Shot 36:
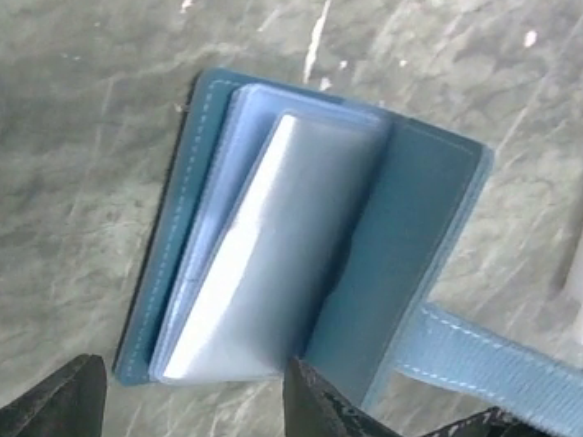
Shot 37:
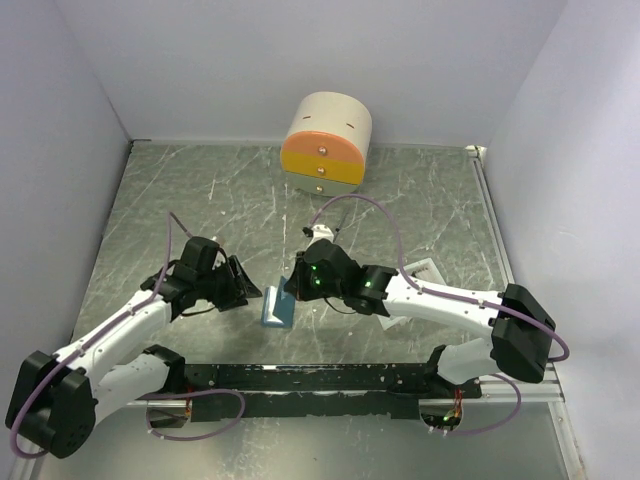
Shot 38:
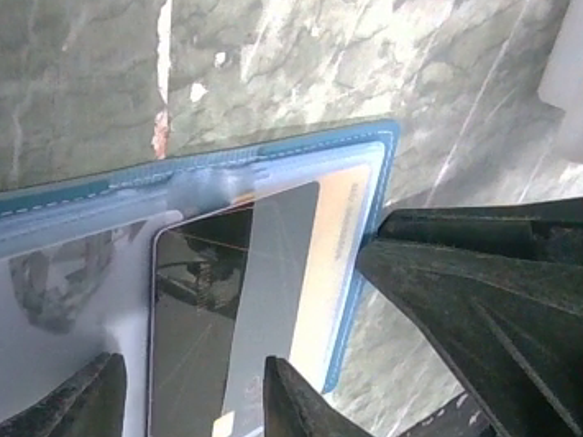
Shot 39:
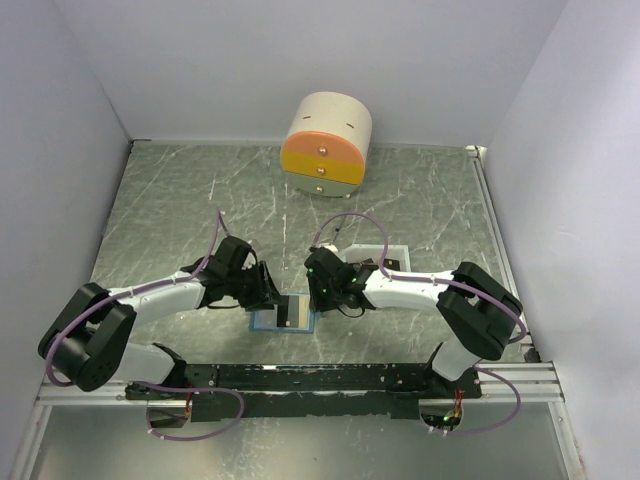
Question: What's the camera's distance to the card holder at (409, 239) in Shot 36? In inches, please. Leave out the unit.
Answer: 7.9

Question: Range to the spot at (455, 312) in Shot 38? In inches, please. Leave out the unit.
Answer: 7.6

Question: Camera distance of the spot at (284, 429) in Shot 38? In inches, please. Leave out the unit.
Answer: 3.9

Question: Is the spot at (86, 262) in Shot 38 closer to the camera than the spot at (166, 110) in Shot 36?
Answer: Yep.

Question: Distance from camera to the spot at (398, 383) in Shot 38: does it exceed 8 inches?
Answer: Yep.

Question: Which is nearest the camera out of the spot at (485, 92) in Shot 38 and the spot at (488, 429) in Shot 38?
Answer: spot at (485, 92) in Shot 38

